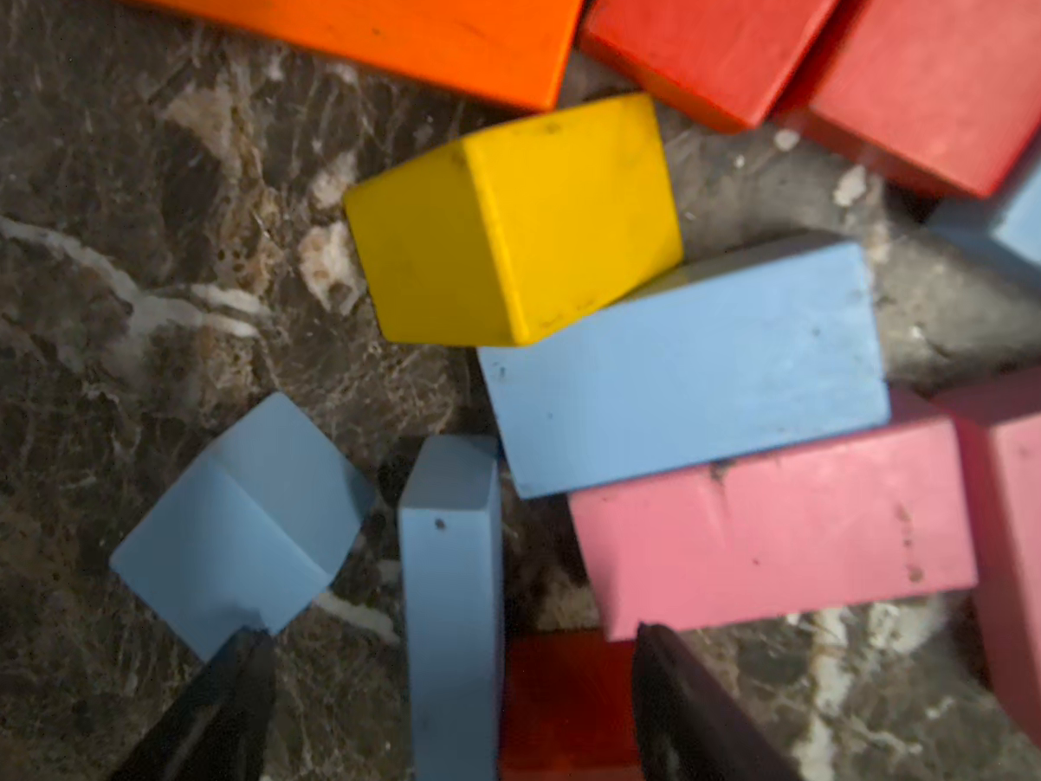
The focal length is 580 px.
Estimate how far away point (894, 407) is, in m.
0.095
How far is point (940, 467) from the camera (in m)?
0.090
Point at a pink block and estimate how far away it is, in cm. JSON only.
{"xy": [812, 526], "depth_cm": 9.5}
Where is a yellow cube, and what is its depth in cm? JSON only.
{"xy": [506, 234], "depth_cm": 8.1}
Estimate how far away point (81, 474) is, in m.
0.134
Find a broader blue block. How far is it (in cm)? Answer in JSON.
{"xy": [731, 364], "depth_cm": 9.2}
